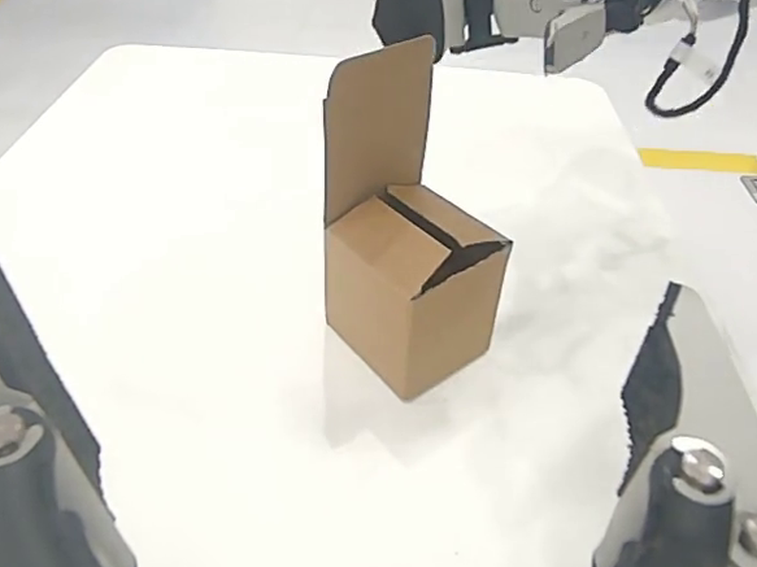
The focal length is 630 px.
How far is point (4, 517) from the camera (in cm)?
6.7
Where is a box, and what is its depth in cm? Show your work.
Location: (417, 273)
Opposite edges: (416, 39), (419, 393)
Apparent span = √((419 − 416)² + (393 − 39)²) = 354 px
Actual span ≈ 20.0 cm
Depth = focal length × actual span / apparent span = 630 × 20.0 / 354 = 35.6 cm
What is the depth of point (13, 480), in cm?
7.0
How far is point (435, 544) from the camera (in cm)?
30.7
